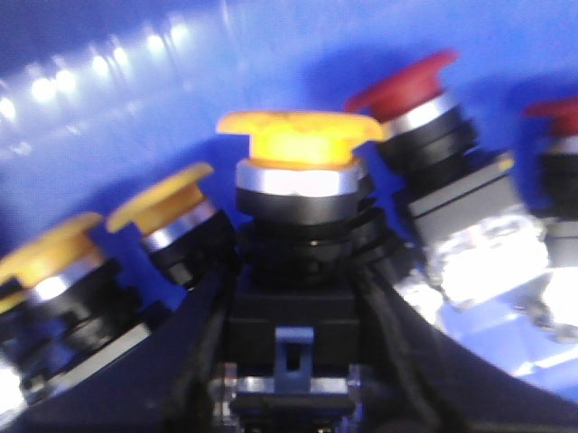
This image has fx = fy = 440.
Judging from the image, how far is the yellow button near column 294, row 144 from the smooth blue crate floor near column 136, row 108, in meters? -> 0.08
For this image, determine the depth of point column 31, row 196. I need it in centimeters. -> 15
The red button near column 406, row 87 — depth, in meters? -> 0.12
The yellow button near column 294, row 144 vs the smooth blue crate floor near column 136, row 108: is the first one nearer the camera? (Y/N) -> Y
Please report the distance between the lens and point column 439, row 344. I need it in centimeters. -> 8
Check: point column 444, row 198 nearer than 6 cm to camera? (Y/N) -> N
